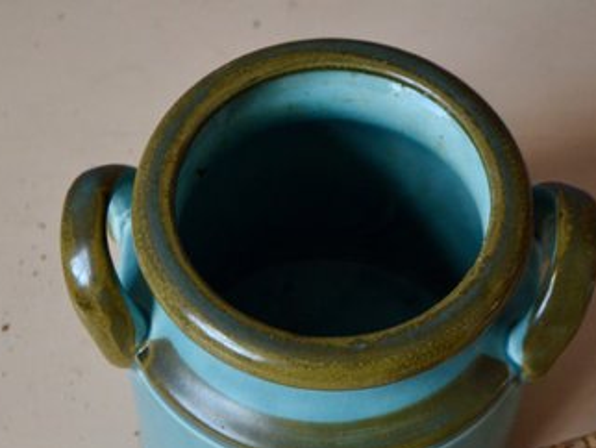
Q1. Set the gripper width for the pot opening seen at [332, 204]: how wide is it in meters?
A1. The width across the pot opening seen at [332, 204] works out to 0.070 meters.

